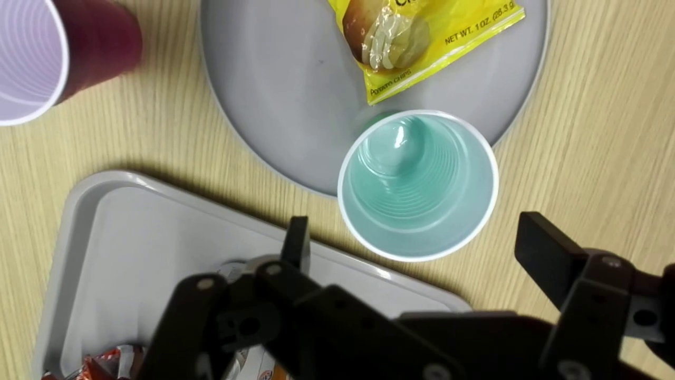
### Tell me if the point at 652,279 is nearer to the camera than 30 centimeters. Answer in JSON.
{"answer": true}

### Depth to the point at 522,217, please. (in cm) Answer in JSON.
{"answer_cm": 15.7}

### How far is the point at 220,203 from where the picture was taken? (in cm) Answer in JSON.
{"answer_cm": 35.5}

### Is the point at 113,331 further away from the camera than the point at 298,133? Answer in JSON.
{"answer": true}

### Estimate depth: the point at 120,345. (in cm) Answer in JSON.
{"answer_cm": 39.4}

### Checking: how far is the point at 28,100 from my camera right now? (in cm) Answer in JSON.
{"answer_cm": 22.3}

